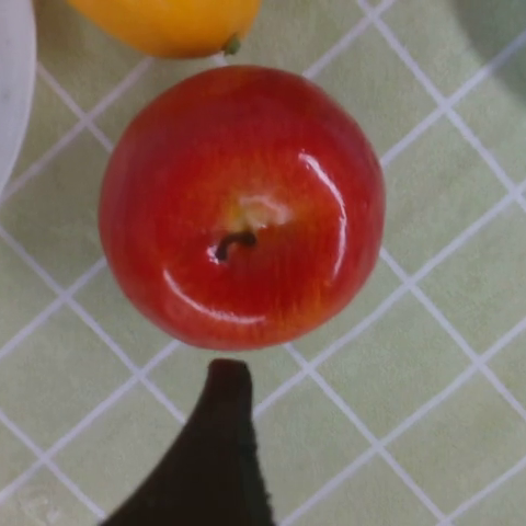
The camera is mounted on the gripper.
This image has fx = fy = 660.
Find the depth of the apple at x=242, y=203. I'd estimate 6.8 inches.
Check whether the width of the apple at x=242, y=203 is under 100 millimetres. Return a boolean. true
